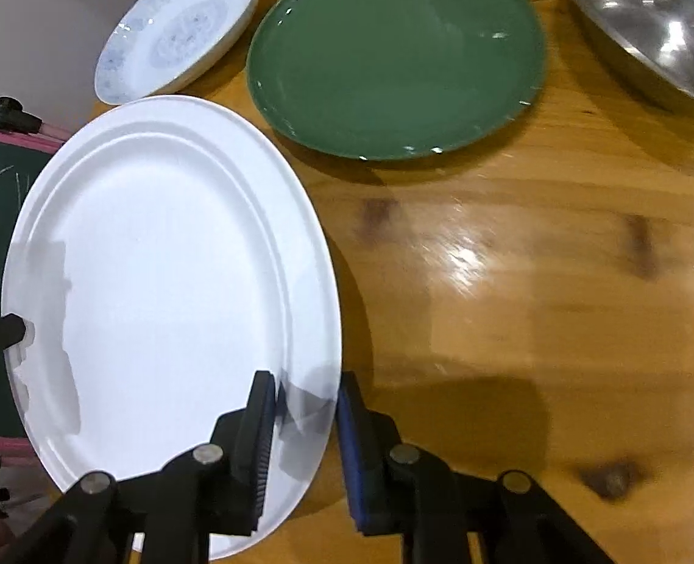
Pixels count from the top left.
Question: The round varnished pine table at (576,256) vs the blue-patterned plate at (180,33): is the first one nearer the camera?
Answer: yes

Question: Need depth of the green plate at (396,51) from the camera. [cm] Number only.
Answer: 18.5

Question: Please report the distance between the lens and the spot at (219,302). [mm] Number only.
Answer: 146

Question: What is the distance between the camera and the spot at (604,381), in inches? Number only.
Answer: 5.5

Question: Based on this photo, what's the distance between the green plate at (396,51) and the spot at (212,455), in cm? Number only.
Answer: 21.4

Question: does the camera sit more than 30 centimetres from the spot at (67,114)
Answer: yes

